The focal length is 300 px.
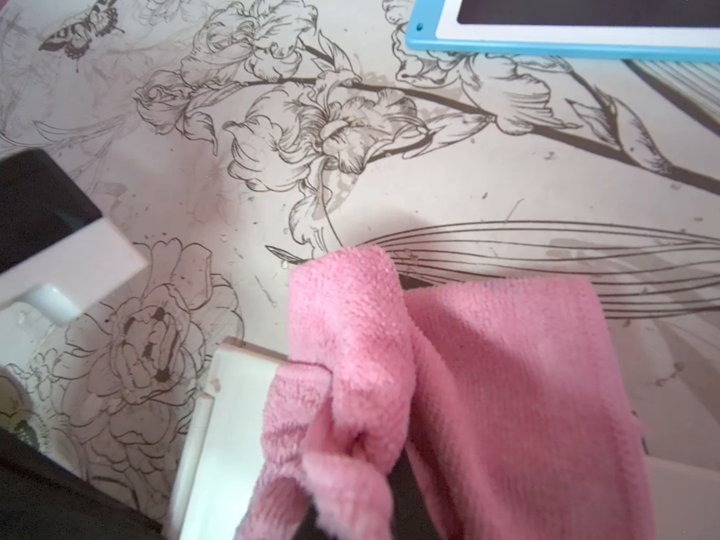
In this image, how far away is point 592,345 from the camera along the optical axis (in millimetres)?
92

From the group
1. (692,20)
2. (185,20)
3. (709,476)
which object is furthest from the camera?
(185,20)

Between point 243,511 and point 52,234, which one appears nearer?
point 52,234

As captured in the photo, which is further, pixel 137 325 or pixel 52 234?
pixel 137 325

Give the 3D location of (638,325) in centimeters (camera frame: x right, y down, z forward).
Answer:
(9.8, 1.8, 10.5)

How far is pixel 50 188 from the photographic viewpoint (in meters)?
0.096

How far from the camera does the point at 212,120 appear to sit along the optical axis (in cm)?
18.4

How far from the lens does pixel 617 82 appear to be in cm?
12.8

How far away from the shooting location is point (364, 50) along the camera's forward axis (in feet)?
0.551

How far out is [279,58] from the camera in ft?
0.601

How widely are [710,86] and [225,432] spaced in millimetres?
240

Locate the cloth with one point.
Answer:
(478, 374)

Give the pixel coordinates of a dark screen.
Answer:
[625,11]

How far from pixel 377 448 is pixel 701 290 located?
0.404 ft

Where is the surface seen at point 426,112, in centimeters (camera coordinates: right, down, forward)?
(3.3, -7.2, 14.8)

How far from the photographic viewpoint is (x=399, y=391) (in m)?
0.072

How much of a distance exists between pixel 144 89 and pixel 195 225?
0.383ft

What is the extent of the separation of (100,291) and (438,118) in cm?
15.2

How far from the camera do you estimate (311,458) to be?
6.5 cm
